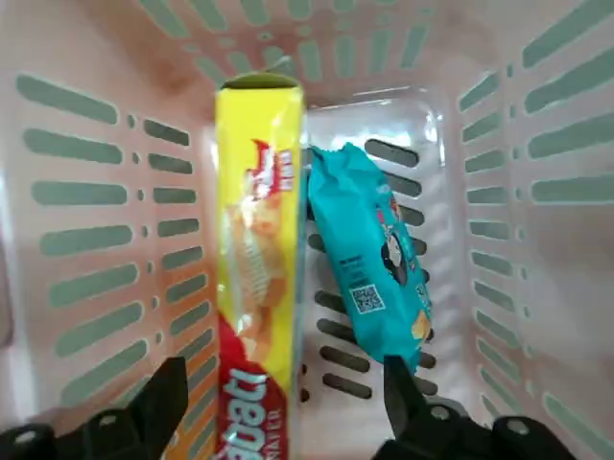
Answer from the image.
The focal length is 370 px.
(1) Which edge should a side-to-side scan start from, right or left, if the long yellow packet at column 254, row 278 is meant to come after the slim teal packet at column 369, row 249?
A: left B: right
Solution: B
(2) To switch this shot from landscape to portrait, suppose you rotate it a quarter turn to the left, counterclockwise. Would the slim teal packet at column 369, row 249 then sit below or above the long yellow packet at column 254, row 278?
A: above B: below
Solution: A
